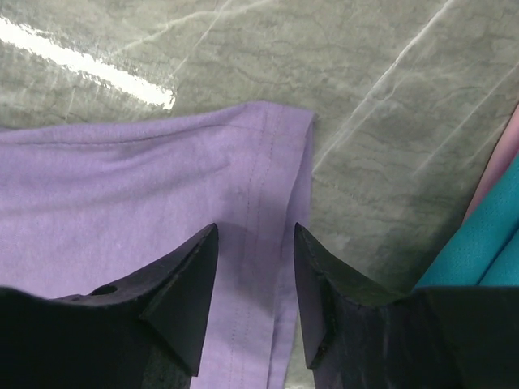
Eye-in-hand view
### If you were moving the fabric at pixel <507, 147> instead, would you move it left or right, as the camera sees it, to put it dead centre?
left

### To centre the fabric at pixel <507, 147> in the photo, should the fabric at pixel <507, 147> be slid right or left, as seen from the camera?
left

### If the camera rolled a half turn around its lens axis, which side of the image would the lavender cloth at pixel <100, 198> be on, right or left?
right

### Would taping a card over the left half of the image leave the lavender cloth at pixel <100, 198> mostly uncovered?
no

